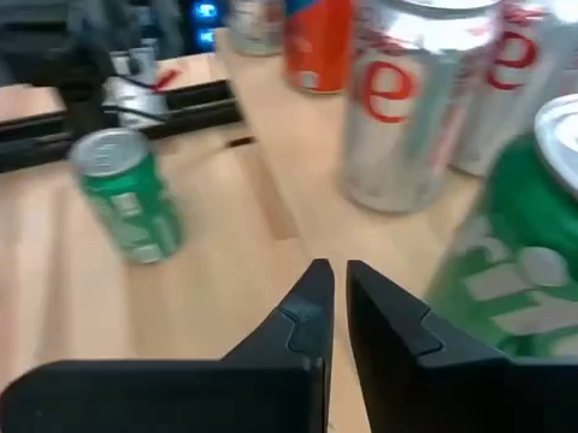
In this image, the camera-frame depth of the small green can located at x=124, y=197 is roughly 12.1 inches.
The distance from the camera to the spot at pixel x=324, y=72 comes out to 11.6 inches.
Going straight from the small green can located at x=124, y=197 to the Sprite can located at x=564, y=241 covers 11.4 inches.
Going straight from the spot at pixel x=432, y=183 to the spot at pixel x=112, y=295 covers 11.8 inches.
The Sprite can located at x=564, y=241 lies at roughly 4.0 inches from the camera.
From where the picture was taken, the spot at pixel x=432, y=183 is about 8.7 inches away.
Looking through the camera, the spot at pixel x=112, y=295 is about 14.5 inches away.
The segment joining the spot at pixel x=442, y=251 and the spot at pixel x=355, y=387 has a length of 6.0 inches.
